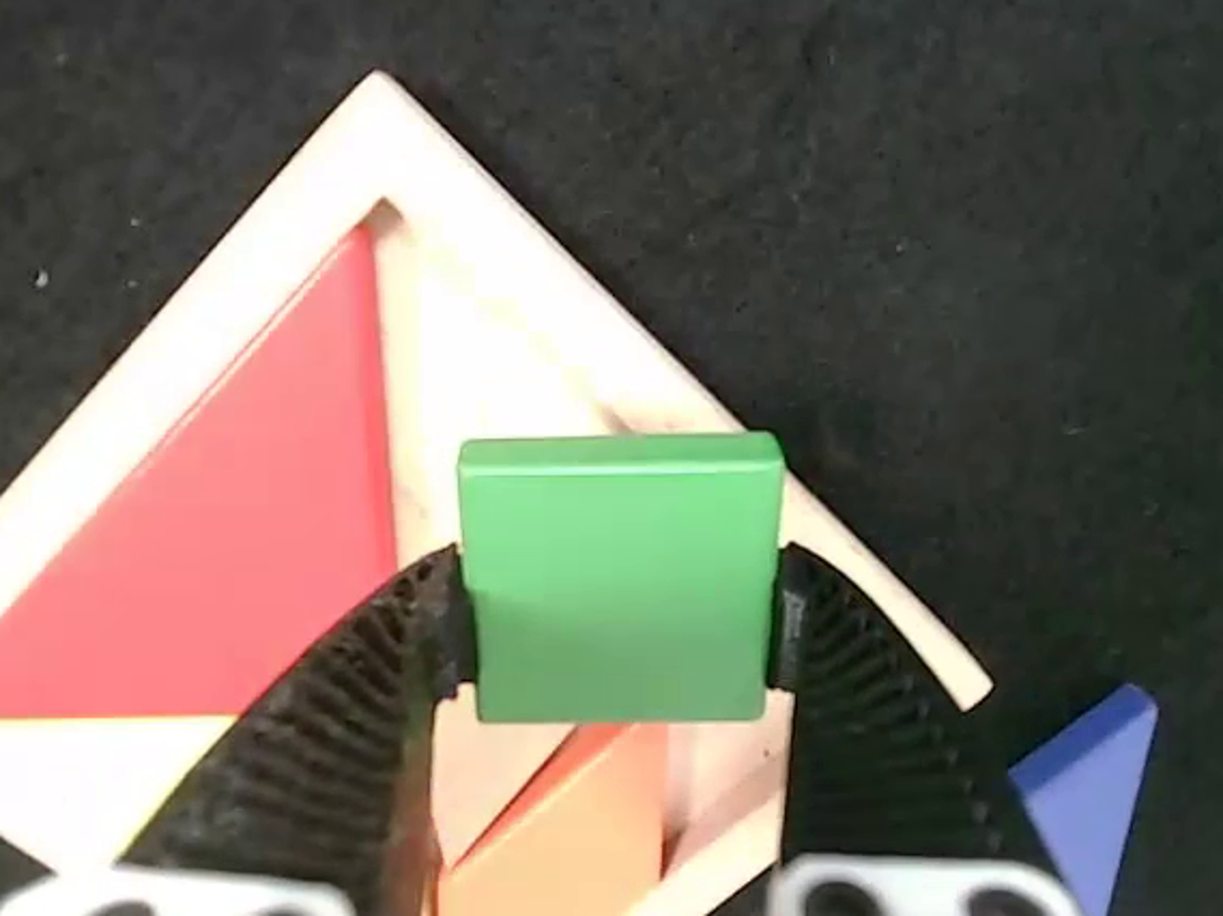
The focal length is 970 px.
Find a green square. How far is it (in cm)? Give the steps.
Position in the image: (617, 555)
Edges: (462, 580), (775, 576)
Apparent size = √((775 - 462)² + (580 - 576)²) = 313 px
Actual size ≈ 3.8 cm
Distance = focal length · actual size / apparent size = 970 · 3.8 / 313 = 11.8 cm
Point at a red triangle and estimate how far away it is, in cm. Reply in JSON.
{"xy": [226, 536], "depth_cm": 13.3}
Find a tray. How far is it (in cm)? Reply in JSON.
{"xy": [536, 284], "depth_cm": 12.5}
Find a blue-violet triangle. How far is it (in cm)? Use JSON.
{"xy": [1086, 768], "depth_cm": 14.8}
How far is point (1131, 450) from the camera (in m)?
0.14
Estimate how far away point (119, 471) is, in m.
0.13
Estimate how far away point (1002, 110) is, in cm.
12.5
